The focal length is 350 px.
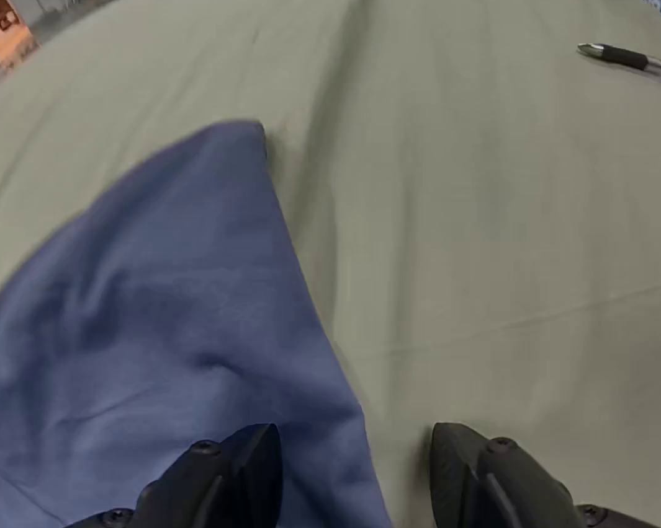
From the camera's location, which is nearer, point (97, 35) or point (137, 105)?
point (137, 105)

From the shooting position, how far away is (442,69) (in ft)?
0.54

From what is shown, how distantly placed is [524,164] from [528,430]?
0.10 metres

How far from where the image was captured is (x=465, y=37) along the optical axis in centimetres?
17.8

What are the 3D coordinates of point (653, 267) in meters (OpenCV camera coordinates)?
(0.129, -0.001, 0.102)

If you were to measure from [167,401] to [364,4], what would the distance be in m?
0.29

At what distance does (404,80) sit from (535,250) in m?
0.11

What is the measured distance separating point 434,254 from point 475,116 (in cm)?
7.6

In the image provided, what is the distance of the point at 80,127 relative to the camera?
0.21m

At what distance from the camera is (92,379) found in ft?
0.60

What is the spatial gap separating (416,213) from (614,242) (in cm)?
8.2

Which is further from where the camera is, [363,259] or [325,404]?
[325,404]

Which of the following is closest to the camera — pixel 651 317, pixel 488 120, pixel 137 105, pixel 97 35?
pixel 651 317

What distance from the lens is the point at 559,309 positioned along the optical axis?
0.342ft

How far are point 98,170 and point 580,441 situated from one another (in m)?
0.27

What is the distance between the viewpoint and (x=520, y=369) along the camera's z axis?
0.333 ft

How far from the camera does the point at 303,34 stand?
202mm

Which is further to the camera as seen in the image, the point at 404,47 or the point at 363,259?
the point at 404,47

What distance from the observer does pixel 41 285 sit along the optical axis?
0.14 meters

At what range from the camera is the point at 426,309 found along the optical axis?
0.374 feet

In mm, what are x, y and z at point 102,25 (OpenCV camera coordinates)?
(-310, -323, 342)

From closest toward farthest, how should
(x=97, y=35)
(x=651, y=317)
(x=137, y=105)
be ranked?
1. (x=651, y=317)
2. (x=137, y=105)
3. (x=97, y=35)

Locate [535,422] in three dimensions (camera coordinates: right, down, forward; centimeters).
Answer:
(6.7, 5.2, 9.5)
